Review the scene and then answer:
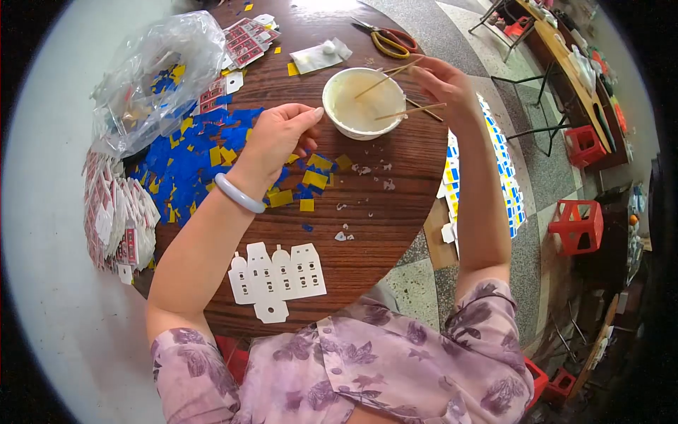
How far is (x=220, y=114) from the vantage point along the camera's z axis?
1.111ft

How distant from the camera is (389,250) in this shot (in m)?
0.319

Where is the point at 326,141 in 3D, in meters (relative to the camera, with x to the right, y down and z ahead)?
(-0.012, -0.105, 0.333)

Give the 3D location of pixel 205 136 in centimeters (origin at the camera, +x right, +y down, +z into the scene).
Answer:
(-23.9, -13.2, 33.6)

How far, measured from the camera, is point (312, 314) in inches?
12.28

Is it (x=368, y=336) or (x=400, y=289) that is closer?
(x=368, y=336)

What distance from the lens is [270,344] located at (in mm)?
257

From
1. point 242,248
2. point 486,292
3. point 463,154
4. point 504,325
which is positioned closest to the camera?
point 504,325

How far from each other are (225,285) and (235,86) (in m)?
0.368

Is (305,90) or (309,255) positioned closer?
(309,255)

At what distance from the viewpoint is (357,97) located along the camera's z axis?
1.069ft

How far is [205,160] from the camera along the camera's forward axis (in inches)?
13.04

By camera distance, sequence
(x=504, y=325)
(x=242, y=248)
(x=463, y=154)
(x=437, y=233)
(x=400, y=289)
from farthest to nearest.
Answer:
(x=400, y=289) > (x=437, y=233) > (x=242, y=248) > (x=463, y=154) > (x=504, y=325)

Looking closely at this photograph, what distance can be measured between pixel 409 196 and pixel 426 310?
36.88 inches

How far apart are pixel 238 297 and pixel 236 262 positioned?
0.059 m

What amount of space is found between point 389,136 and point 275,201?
21.1 cm

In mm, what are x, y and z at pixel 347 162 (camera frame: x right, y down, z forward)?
(20, -70, 333)

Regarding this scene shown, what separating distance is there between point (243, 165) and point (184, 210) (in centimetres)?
20.2

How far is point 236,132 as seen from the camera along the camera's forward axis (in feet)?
1.109

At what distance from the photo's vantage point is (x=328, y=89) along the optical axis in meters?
0.280

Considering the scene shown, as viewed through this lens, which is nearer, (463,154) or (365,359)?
(365,359)

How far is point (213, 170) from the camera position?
0.331 meters

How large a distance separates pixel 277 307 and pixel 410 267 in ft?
2.803
